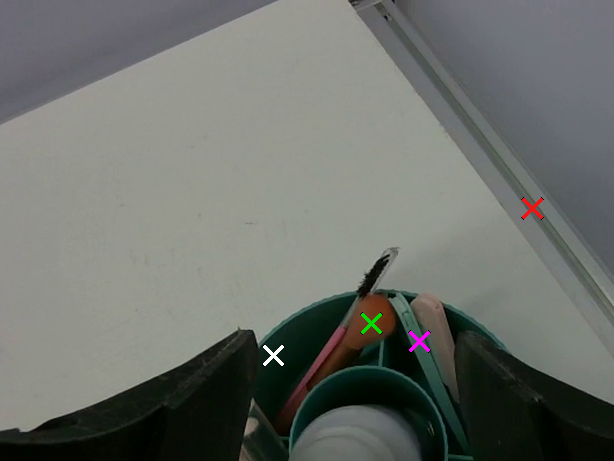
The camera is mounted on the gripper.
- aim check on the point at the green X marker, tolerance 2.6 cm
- No
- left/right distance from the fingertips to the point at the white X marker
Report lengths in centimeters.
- Left 4 cm
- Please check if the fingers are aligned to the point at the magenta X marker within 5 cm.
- No
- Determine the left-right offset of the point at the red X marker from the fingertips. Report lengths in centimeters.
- Right 14 cm
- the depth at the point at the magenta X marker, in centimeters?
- 22 cm
